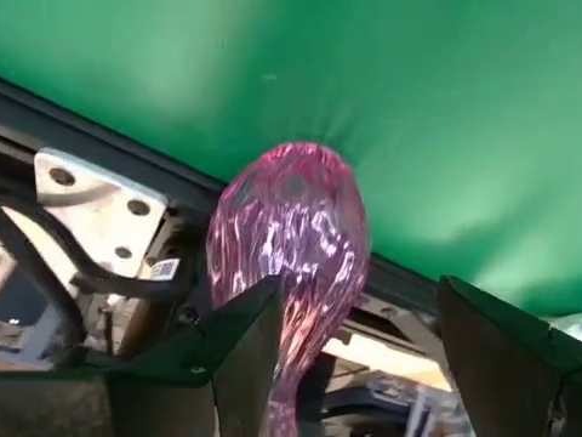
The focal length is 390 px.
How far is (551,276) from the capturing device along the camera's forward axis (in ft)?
0.633

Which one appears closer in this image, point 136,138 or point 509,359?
point 509,359

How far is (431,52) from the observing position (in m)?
0.107

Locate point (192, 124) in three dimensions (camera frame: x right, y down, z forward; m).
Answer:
(-0.037, -0.036, 0.154)

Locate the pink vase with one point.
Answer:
(289,262)

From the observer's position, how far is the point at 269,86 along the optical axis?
13.0 cm

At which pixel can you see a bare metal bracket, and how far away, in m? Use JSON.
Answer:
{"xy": [95, 219], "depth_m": 0.191}

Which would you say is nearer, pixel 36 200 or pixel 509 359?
pixel 509 359

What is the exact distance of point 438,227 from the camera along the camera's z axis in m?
0.176

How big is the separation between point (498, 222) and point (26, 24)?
7.38 inches

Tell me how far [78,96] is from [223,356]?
13.5cm

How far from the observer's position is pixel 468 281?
0.212 meters

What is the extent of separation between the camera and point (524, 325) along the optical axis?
2.68 inches

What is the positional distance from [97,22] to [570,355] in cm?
14.6

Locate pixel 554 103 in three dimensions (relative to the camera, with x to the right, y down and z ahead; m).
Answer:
(0.080, -0.035, 0.111)

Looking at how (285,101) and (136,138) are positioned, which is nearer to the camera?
(285,101)

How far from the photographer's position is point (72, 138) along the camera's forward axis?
0.164 meters

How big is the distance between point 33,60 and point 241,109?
0.073m

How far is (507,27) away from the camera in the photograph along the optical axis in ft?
0.317
